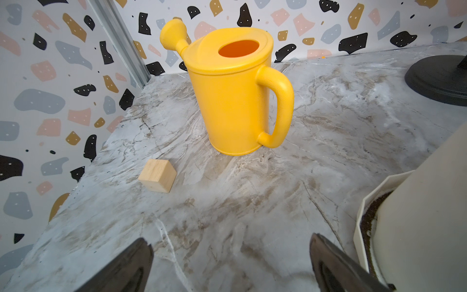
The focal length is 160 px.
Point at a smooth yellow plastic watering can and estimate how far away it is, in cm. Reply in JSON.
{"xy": [232, 101], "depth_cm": 17.1}
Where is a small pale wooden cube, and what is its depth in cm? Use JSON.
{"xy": [157, 178], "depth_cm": 19.6}
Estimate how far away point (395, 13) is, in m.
0.324
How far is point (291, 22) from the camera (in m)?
0.346
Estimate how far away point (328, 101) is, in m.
0.276
